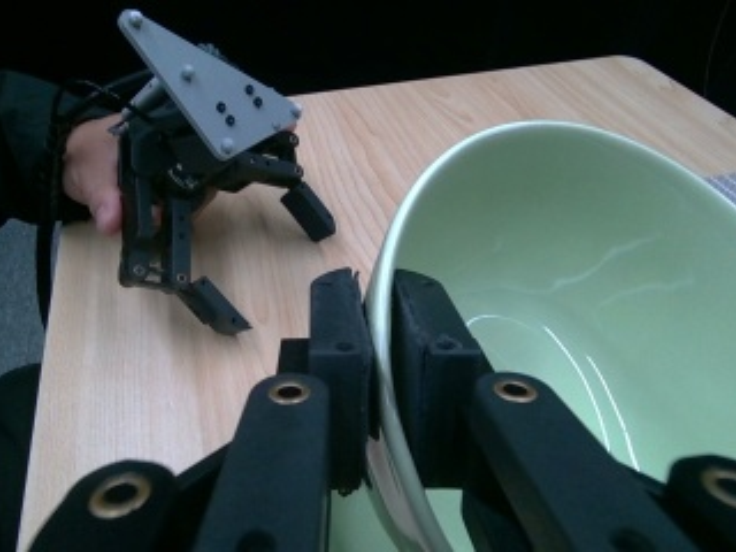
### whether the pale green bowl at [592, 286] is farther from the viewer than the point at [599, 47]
No

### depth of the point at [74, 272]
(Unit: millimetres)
319 millimetres

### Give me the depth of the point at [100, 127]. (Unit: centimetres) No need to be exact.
27 centimetres

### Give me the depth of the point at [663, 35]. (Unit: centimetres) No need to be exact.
134 centimetres

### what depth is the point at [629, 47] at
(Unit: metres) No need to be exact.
1.35 metres

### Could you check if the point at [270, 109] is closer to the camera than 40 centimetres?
Yes

